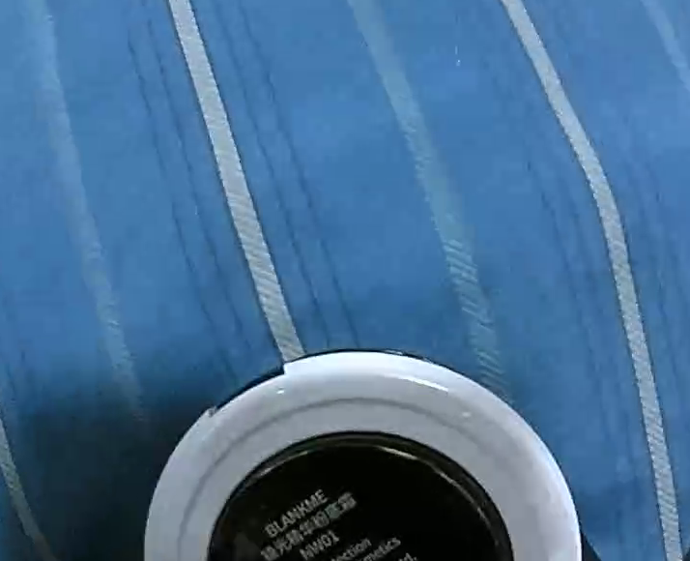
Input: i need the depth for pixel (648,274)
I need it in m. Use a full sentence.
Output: From where the picture was taken, pixel (648,274) is about 0.106 meters away.
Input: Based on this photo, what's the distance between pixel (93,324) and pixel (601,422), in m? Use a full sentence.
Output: A string stretched from pixel (93,324) to pixel (601,422) would measure 0.099 meters.
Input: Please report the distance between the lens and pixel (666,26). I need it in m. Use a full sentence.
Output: The camera is separated from pixel (666,26) by 0.110 meters.
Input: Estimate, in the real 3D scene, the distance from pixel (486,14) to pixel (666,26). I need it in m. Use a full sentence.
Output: The Euclidean distance from pixel (486,14) to pixel (666,26) measures 0.042 meters.
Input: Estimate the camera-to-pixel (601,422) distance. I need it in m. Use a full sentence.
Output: Seen from the camera, pixel (601,422) lies at a depth of 0.104 meters.
